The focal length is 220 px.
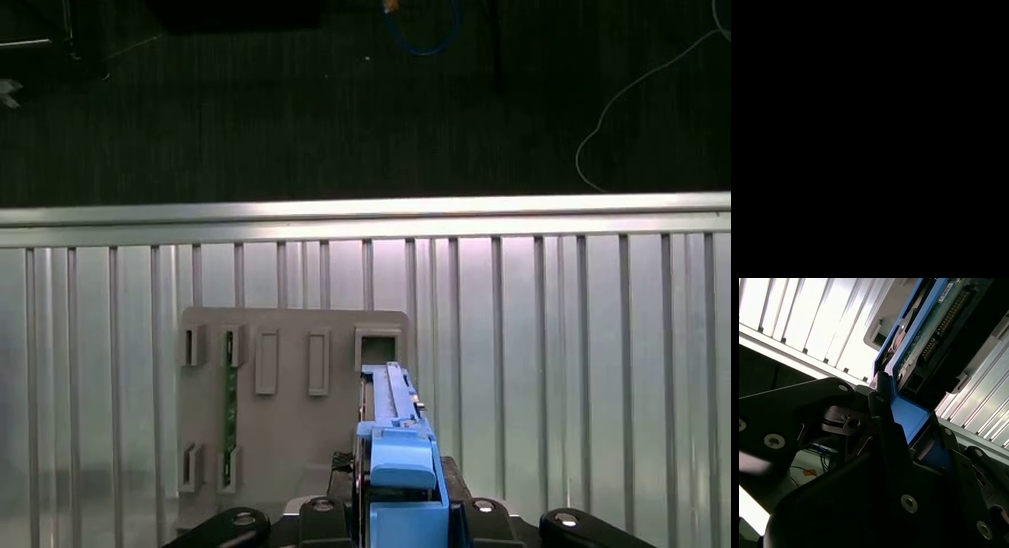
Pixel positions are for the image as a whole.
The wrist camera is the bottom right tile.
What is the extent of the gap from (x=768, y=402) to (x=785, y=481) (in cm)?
3.0

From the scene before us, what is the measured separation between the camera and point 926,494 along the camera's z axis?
0.079 m

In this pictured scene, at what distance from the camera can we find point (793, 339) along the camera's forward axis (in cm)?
39.8

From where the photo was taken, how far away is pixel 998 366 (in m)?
0.407

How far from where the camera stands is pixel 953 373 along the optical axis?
125mm

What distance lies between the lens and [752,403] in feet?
0.262

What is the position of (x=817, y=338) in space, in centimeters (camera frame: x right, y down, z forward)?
(-9.8, -13.1, 39.5)

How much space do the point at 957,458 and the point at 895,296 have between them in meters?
0.322

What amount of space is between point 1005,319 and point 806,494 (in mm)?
405

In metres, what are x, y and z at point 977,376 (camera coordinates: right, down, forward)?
(0.200, -0.071, 0.418)

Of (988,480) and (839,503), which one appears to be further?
(988,480)

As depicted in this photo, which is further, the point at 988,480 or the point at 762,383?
the point at 762,383

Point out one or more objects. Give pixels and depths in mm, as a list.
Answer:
- disk [945, 317]: 116 mm

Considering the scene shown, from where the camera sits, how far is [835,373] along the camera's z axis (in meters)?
0.427

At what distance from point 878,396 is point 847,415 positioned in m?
0.020

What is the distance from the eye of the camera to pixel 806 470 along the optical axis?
1.488 meters

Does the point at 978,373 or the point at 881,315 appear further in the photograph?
the point at 978,373

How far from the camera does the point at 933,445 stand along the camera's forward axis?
120 millimetres
